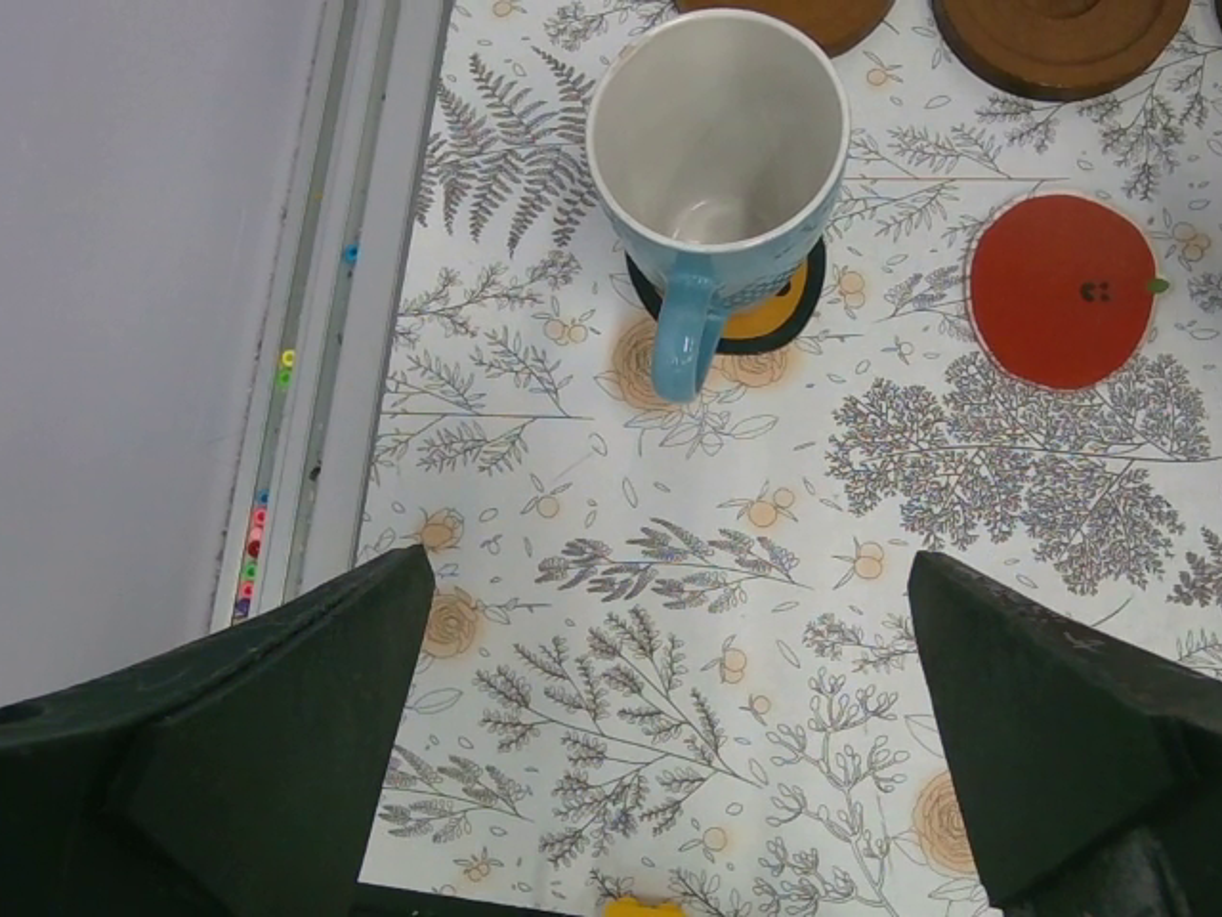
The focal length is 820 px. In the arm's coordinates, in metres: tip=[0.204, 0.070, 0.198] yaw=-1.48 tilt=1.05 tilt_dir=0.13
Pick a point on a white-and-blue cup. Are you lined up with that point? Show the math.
White-and-blue cup: at (716, 134)
Spot straight below the gripper: (702, 596)
Offset right in the picture: about 0.008 m
Offset up in the picture: about 0.177 m
Picture right, in the arm's axes = (cos(yaw), sin(yaw)) = (cos(-1.48), sin(-1.48)) = (0.091, -0.996)
Picture up, in the arm's axes = (-sin(yaw), cos(yaw)) = (0.996, 0.091)
Move = offset right * picture right + offset up * picture up = 0.008 * (0.091, -0.996) + 0.177 * (0.996, 0.091) = (0.177, 0.008) m
Goal = tip + move = (0.204, 0.070) + (0.177, 0.008) = (0.381, 0.078) m
Length of the move = sqrt(0.177^2 + 0.008^2) = 0.177 m
Lined up (within 0.02 m)? 0.177 >= 0.02, so no
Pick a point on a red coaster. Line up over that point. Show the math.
Red coaster: at (1064, 281)
Spot straight below the gripper: (702, 596)
Offset right in the picture: about 0.155 m
Offset up in the picture: about 0.132 m
Picture right, in the arm's axes = (cos(yaw), sin(yaw)) = (cos(-1.48), sin(-1.48)) = (0.091, -0.996)
Picture up, in the arm's axes = (-sin(yaw), cos(yaw)) = (0.996, 0.091)
Move = offset right * picture right + offset up * picture up = 0.155 * (0.091, -0.996) + 0.132 * (0.996, 0.091) = (0.146, -0.142) m
Goal = tip + move = (0.204, 0.070) + (0.146, -0.142) = (0.350, -0.072) m
Length of the move = sqrt(0.146^2 + (-0.142)^2) = 0.204 m
Already lined up (within 0.02 m)? 0.204 >= 0.02, so no
